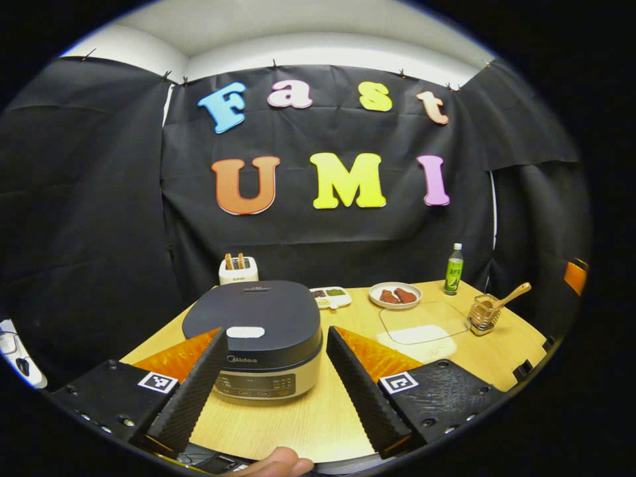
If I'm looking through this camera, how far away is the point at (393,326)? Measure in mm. around 539 mm
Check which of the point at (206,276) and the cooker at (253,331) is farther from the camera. the point at (206,276)
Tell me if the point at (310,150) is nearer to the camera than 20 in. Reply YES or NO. NO
